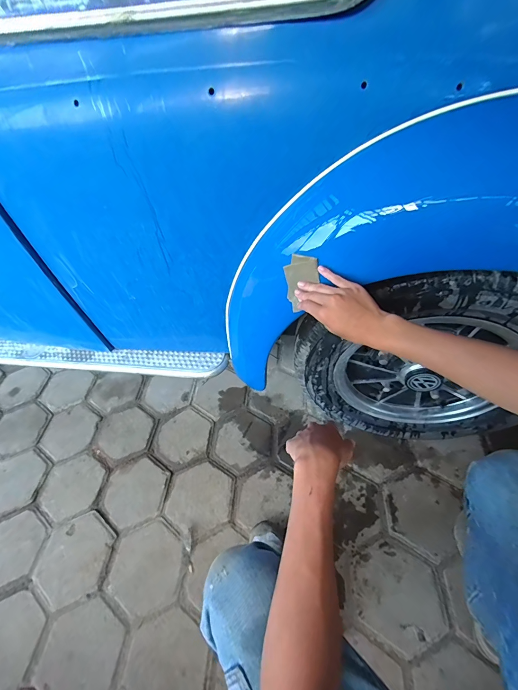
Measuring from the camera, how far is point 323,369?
2.493ft

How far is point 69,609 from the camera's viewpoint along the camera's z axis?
0.761 m

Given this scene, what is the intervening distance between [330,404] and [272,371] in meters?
0.333

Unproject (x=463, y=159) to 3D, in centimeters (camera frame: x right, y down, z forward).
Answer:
(37.7, -34.2, 57.9)

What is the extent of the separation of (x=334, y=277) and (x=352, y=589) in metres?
0.720

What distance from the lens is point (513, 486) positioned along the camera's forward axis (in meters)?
0.396

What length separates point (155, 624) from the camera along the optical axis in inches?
28.76

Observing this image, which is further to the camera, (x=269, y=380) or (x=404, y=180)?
(x=269, y=380)

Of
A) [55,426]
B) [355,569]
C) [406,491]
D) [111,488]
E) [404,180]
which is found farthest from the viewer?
[55,426]

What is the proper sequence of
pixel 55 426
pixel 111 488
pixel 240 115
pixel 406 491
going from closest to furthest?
pixel 240 115, pixel 406 491, pixel 111 488, pixel 55 426

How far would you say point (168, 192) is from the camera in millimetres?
542

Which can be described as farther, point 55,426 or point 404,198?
point 55,426

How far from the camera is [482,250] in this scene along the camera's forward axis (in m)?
0.566

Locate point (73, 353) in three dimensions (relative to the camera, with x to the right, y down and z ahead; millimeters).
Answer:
(-584, 26, 990)

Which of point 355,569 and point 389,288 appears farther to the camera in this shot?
point 355,569

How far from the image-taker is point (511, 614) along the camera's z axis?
1.220ft

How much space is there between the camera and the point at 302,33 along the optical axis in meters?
0.390

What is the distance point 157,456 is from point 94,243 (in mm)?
666

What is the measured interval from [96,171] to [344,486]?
91.8 centimetres

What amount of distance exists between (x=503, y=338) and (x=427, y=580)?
56.7cm

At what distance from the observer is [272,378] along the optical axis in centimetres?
113.6

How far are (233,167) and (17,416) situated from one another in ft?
3.823

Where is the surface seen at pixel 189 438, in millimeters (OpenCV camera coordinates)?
(-227, 306, 1024)
